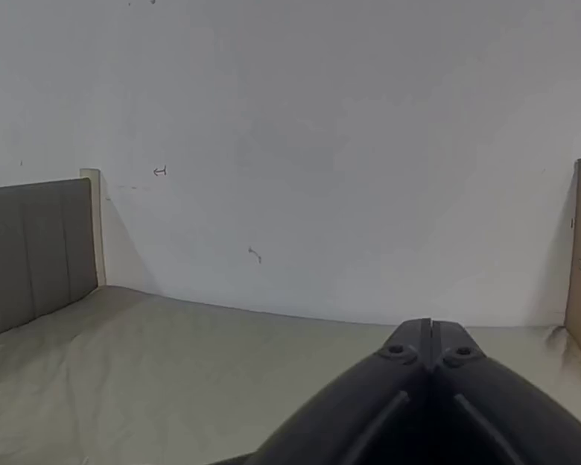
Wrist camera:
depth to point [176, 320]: 1228 millimeters.
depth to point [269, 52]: 1171 millimeters.
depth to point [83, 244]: 1367 millimeters.
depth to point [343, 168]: 1172 millimeters.
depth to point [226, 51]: 1210 millimeters.
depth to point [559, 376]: 799 millimeters.
